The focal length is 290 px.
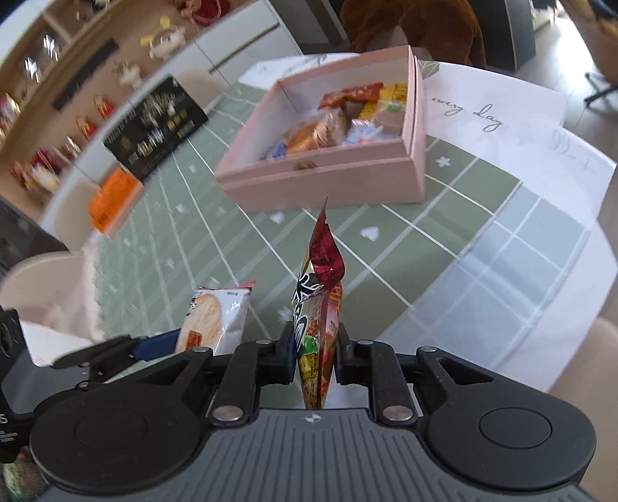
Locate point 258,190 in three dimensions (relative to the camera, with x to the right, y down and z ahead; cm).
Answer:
(-5.3, -6.9, 27.3)

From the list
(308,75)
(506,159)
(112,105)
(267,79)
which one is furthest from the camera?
(112,105)

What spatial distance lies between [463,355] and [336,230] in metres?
0.148

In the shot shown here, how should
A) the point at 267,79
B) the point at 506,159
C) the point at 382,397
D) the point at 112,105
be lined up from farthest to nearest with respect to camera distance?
1. the point at 112,105
2. the point at 267,79
3. the point at 506,159
4. the point at 382,397

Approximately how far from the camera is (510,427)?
43mm

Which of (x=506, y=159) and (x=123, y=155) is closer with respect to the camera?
(x=506, y=159)

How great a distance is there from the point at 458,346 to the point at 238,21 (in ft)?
5.020

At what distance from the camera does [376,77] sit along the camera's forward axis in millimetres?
299

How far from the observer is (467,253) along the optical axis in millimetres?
187

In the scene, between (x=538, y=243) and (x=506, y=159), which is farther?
(x=506, y=159)

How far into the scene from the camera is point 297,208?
11.22 inches

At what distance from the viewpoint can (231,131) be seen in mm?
478

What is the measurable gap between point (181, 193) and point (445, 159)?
1.335 feet

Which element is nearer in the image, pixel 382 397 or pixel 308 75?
pixel 382 397

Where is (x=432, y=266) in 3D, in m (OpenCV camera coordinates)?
(0.086, 0.004, 0.196)

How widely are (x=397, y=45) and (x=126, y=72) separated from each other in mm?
1297

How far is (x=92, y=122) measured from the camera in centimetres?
107.5

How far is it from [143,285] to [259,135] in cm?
26.8

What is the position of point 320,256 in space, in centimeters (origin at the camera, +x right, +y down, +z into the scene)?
(0.3, -0.2, 12.1)

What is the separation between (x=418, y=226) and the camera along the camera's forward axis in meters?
0.216

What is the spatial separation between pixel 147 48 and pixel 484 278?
167.9 cm

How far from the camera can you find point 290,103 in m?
0.371

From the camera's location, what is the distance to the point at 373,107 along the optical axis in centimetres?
27.7
